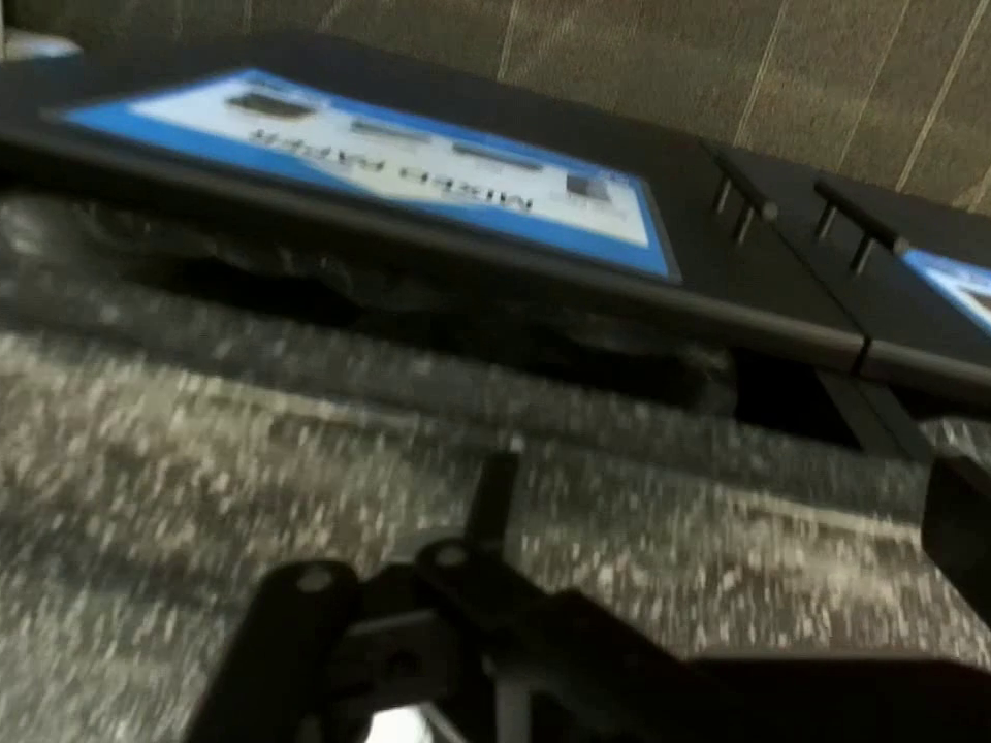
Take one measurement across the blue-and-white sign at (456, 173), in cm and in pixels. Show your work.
True size ≈ 28.6 cm
Endpoints: (146, 93), (658, 225)
Size in pixels = √((658 - 146)² + (225 - 93)²) = 529 px
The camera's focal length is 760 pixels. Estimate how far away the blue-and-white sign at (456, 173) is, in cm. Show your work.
Distance = focal length × true size / size in pixels = 760 × 28.6 / 529 = 41.1 cm
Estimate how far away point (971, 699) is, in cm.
8.9
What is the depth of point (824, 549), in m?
0.189
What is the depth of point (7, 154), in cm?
31.5
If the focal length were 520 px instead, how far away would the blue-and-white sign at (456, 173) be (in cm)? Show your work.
Distance = focal length × true size / size in pixels = 520 × 28.6 / 529 = 28.1 cm
